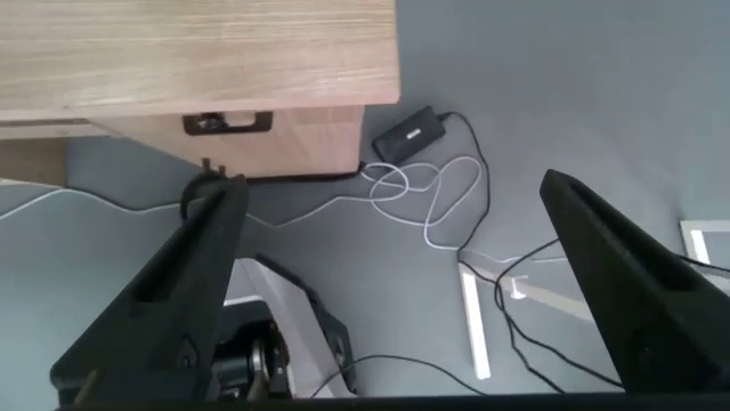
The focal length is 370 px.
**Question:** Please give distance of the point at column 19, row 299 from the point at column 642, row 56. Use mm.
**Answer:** Approx. 2013 millimeters

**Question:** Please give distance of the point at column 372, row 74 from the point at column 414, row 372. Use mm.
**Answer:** Approx. 935 millimeters

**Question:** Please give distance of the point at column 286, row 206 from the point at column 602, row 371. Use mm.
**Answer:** Approx. 1062 millimeters

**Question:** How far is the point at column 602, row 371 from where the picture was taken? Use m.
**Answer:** Approx. 1.096 meters

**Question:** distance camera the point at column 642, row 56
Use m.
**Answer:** Approx. 1.205 meters

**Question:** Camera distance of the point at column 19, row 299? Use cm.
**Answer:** Approx. 101.9 centimeters

